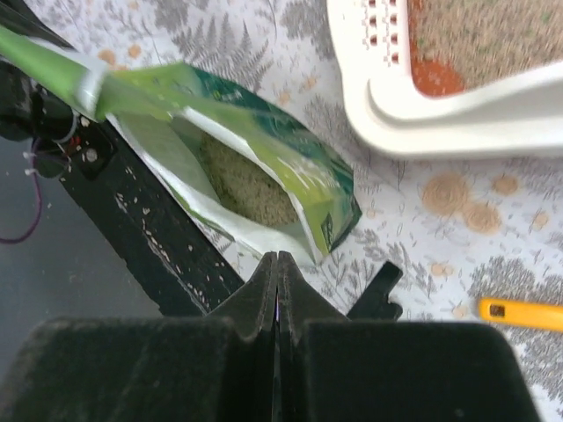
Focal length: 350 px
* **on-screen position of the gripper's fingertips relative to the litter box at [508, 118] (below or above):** below
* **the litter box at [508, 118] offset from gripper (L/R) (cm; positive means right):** 15.9
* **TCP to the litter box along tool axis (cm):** 12.4
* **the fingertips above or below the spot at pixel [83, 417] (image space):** above
